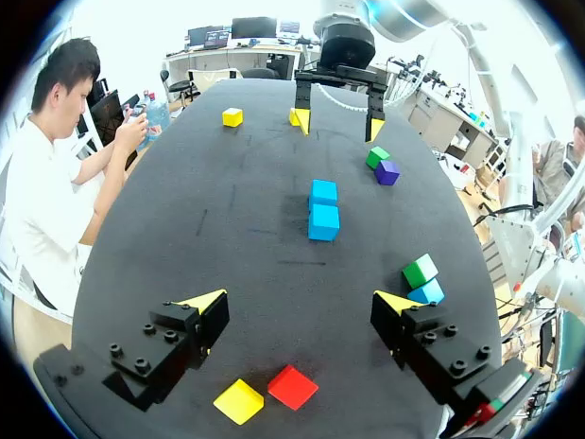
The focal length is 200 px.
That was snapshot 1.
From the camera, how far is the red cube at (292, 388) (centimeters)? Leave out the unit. 11.8
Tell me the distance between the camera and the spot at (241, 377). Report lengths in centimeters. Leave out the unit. 14.0
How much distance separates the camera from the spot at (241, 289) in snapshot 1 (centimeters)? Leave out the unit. 19.3
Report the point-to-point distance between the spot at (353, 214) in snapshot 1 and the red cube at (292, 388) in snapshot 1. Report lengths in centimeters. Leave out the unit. 22.5
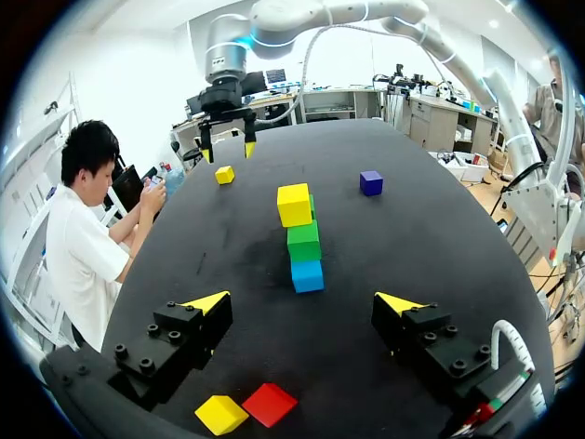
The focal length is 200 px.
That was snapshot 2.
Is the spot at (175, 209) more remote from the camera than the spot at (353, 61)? no
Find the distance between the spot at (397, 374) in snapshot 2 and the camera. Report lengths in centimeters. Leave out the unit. 11.5
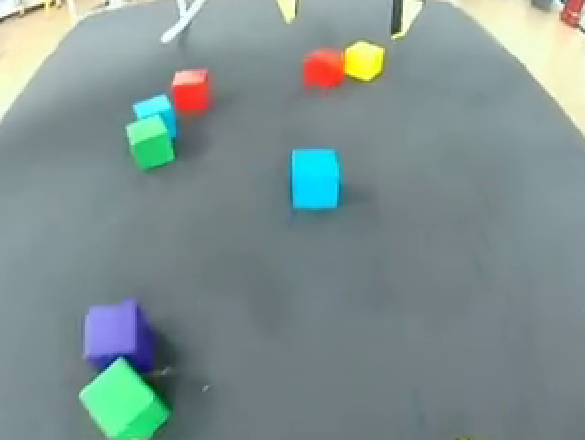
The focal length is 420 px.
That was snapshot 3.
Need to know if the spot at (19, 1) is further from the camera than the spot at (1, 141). yes
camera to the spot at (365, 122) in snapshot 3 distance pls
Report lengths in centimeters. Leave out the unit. 37.4
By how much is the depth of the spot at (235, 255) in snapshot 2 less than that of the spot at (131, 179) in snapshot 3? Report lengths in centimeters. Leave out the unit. 5.8
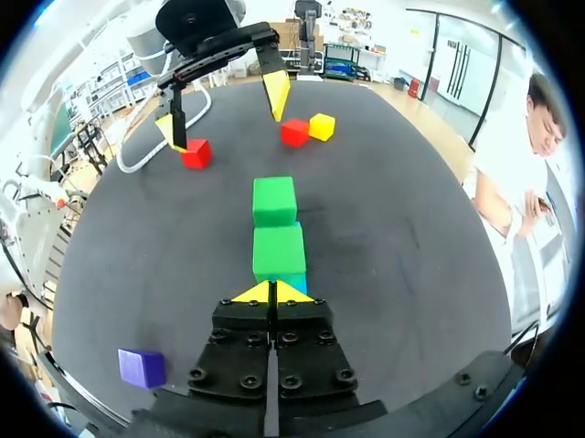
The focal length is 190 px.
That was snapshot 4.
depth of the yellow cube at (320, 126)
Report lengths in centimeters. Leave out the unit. 26.5
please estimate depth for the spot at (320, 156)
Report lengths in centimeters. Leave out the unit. 25.3
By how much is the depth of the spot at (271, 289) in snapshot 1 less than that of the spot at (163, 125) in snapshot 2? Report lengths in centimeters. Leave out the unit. 185.5
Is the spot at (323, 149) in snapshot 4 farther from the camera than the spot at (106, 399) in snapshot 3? yes
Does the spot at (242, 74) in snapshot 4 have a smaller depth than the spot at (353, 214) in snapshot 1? no
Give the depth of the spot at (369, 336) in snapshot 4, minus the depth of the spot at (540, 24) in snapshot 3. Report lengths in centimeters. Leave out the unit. -293.0
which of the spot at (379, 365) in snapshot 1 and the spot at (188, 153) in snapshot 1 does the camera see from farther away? spot at (188, 153) in snapshot 1
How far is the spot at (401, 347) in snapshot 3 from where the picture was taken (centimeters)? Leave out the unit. 22.3
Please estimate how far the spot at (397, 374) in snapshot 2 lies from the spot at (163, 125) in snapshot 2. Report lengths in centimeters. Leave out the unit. 306.8
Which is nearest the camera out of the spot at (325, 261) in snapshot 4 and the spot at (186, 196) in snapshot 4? spot at (325, 261) in snapshot 4
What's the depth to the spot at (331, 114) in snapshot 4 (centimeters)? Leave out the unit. 33.6
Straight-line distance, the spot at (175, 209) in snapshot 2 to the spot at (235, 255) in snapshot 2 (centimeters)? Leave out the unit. 24.1
